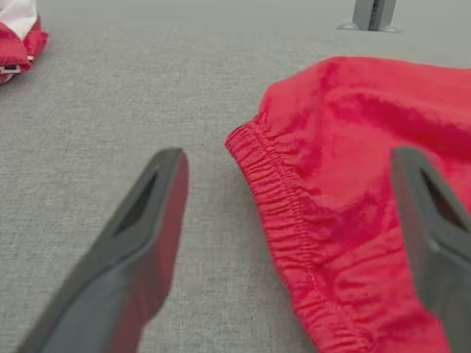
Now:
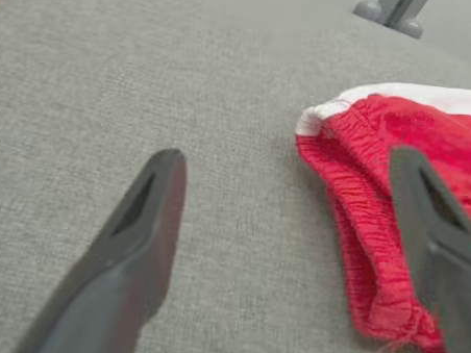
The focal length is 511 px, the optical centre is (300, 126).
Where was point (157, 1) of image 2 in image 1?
[156, 58]
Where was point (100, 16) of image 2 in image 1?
[115, 79]
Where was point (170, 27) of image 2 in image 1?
[171, 72]
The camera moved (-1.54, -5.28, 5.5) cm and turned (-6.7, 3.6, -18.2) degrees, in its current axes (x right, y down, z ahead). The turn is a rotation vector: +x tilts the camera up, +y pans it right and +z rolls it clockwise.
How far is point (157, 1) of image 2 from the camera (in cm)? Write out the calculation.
Same point in image 1: (156, 58)
Lens distortion: small
Without the rotation = (156, 58) rotated by (6.7, -3.6, 18.2) degrees = (156, -54)
Parallax in y = -54 - 1 = -55 px
Pixels from centre = -54 - 126 = -180 px
Depth = (focal length · move down - pixels from centre · move ahead) / parallax = (511 · (-5.28) - (-180) · 5.5) / (-55) = (-2698.08 - (-990)) / (-55) = -1708.08 / (-55) = 31.1 cm
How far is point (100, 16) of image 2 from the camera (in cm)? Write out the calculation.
Same point in image 1: (115, 79)
Lens distortion: small
Without the rotation = (115, 79) rotated by (6.7, -3.6, 18.2) degrees = (108, -47)
Parallax in y = -47 - 16 = -63 px
Pixels from centre = -47 - 126 = -173 px
Depth = (focal length · move down - pixels from centre · move ahead) / parallax = (511 · (-5.28) - (-173) · 5.5) / (-63) = (-2698.08 - (-951.5)) / (-63) = -1746.58 / (-63) = 27.7 cm
